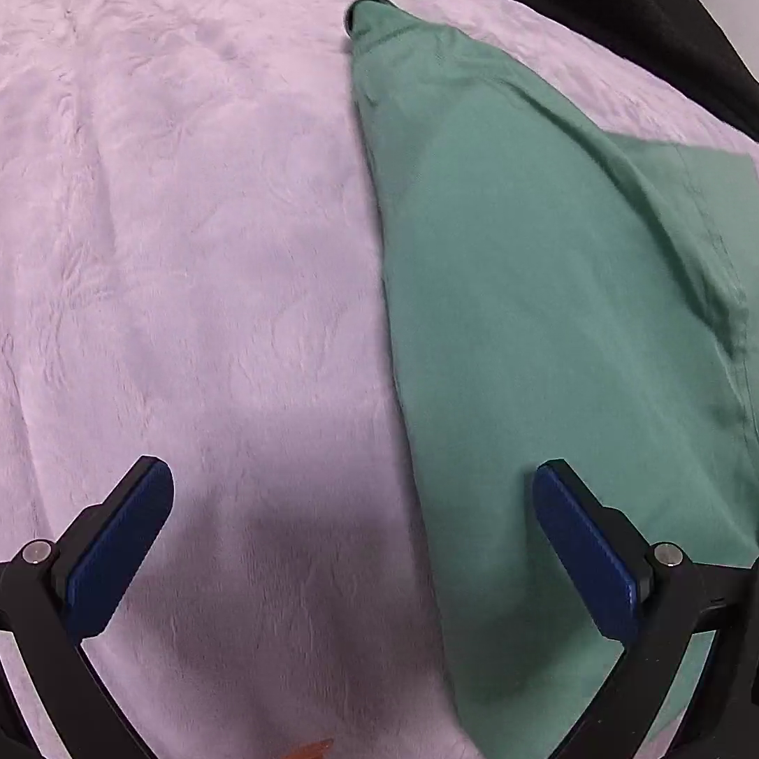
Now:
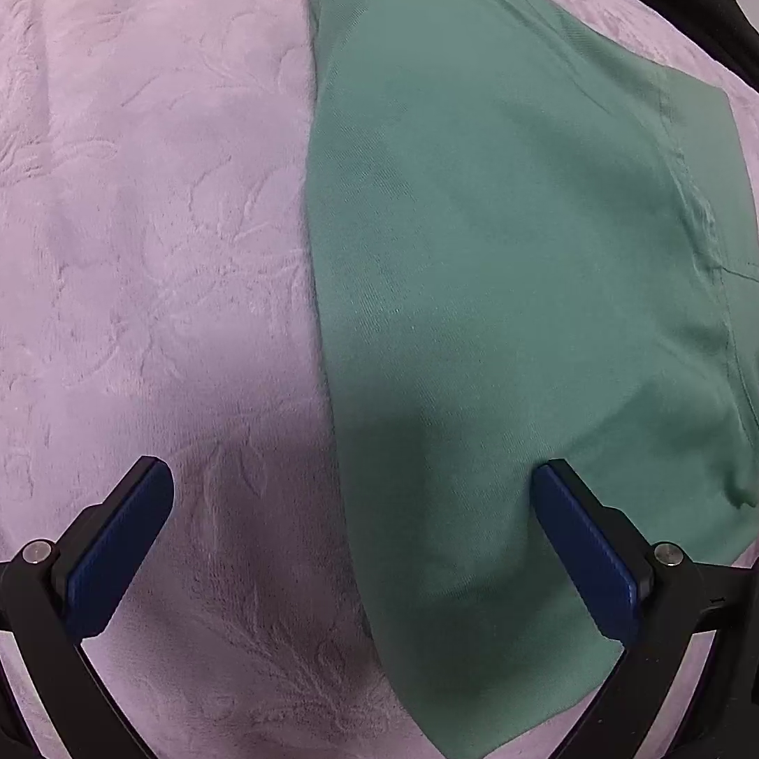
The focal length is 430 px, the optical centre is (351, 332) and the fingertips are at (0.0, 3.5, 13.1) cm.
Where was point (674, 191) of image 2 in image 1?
[701, 273]
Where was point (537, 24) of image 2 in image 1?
[574, 128]
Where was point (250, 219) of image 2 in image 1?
[330, 354]
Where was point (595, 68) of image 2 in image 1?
[627, 164]
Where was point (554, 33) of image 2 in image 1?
[589, 135]
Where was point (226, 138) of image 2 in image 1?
[300, 271]
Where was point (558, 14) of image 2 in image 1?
[590, 116]
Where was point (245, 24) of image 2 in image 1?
[304, 146]
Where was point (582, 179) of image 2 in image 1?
[619, 273]
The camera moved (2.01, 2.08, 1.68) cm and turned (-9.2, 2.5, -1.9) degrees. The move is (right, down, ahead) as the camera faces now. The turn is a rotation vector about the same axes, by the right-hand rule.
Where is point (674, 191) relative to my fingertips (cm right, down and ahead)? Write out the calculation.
In image 1: (701, 273)
Lens distortion: too large to triangulate
Depth by eye ≈ 14.5 cm
Right of the camera ≈ 14.5 cm
Down from the camera ≈ -6.3 cm
From the fingertips = (right, down, depth) − fingertips = (14.5, -6.3, 14.5) − (0.0, 3.5, 13.1) = (14.5, -9.8, 1.4) cm
Would closing now pinch that exact spot? no
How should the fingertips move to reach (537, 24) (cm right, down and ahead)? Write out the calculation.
In image 1: (574, 128)
Lens distortion: too large to triangulate
Depth by eye ≈ 15.6 cm
Right of the camera ≈ 9.1 cm
Down from the camera ≈ -15.1 cm
From the fingertips = (right, down, depth) − fingertips = (9.1, -15.1, 15.6) − (0.0, 3.5, 13.1) = (9.1, -18.6, 2.5) cm
Would closing now pinch that exact spot? no
